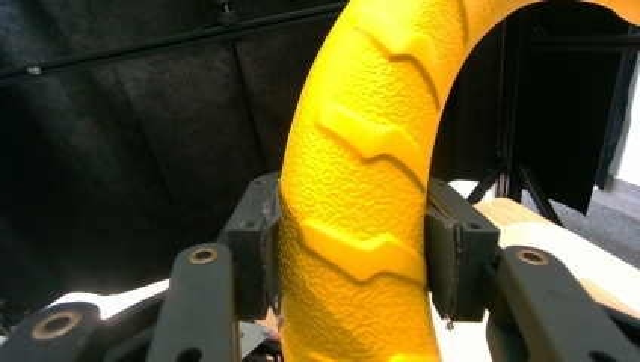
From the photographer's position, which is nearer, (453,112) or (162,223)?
(162,223)

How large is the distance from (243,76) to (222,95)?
98 millimetres

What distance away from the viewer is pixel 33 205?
43.54 inches

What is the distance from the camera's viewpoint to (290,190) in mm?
85

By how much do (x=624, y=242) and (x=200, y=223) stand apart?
168.7 cm

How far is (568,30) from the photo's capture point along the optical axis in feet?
3.41

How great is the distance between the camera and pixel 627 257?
1.25 m

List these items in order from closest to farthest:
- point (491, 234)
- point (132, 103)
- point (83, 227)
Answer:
point (491, 234)
point (132, 103)
point (83, 227)

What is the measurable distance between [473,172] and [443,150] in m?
0.20

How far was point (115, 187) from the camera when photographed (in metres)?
1.13

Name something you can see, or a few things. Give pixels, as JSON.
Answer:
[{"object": "ring", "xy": [363, 187]}]

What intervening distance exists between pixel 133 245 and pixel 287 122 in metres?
0.74

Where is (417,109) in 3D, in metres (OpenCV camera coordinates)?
(0.024, -0.017, 0.080)

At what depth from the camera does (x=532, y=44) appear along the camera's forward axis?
1.14 meters

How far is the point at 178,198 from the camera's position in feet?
3.94

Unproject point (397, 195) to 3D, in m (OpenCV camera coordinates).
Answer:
(0.019, 0.004, 0.080)

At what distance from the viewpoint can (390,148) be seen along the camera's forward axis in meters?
0.08

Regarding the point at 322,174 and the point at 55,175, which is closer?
the point at 322,174
